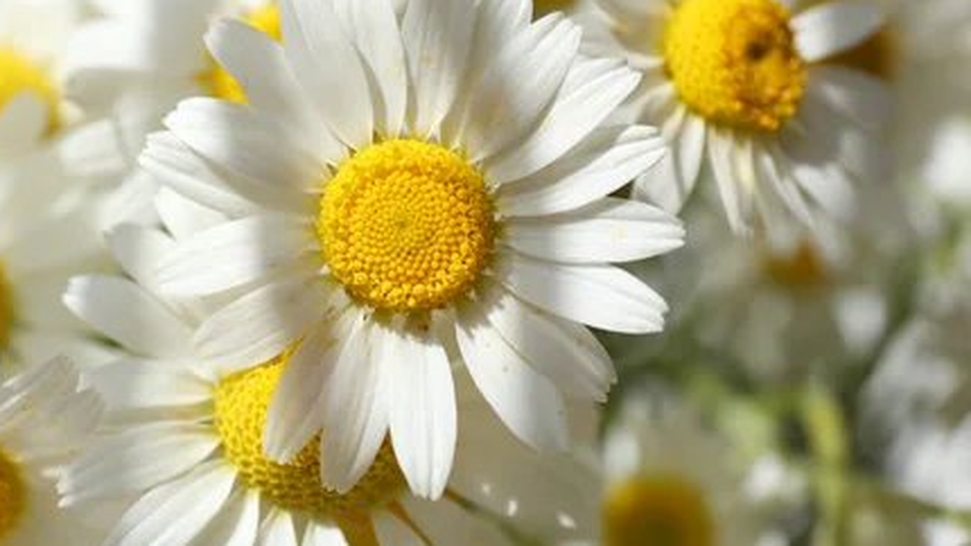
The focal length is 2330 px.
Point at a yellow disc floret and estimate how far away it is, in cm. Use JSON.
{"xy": [301, 468], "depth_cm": 13.2}
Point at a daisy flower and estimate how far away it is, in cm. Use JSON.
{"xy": [414, 215], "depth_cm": 12.8}
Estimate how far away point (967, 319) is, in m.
0.17
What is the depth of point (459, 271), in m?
0.13
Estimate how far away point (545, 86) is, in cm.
12.7
